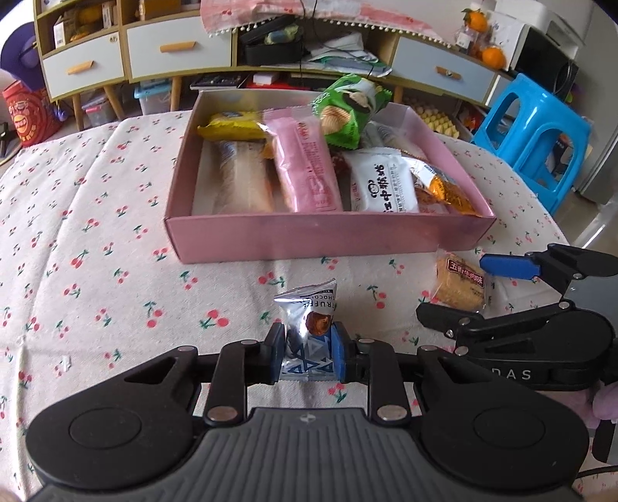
Q: Taking depth into account, what's the distance between the silver chocolate packet located at (307, 335) and the spot at (401, 141)? Use centimetres.
A: 23.4
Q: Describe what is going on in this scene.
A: A black gripper holds a small shiny packet above a table covered with a cherry-print cloth. An open box full of assorted snack packets sits beyond it, and another gripper is at a small packet on the right. Cabinets, a stool and household items are in the background.
Q: Tell which is farther away: the pink box located at (329, 239) or the silver chocolate packet located at (307, 335).
A: pink box
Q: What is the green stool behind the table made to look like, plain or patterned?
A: The stool is blue, not green, and looks plain.
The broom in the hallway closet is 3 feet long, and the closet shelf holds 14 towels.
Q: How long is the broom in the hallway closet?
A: 3 feet
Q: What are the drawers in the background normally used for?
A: They are used for storing household items.
Q: Do you think the spot at (449, 171) or the spot at (321, 413) is closer to the camera?
A: spot at (321, 413)
